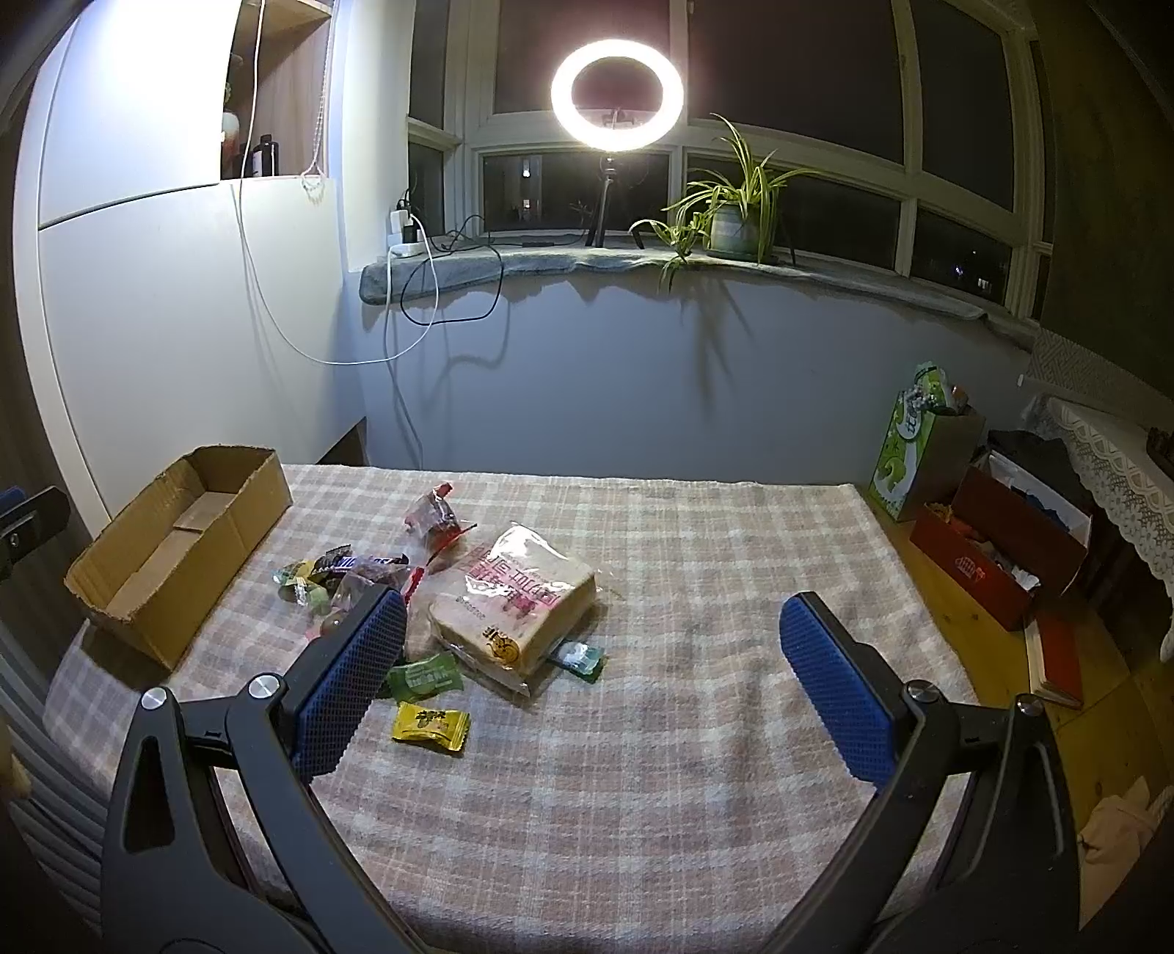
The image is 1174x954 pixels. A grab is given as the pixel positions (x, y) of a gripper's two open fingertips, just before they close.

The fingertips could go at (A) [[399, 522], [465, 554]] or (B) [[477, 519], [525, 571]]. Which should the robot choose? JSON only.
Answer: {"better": "A", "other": "misses"}

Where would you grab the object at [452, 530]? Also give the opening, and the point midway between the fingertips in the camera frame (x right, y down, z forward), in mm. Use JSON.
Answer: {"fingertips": [[409, 542], [464, 521]], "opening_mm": 54, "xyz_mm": [-134, 59, 378]}

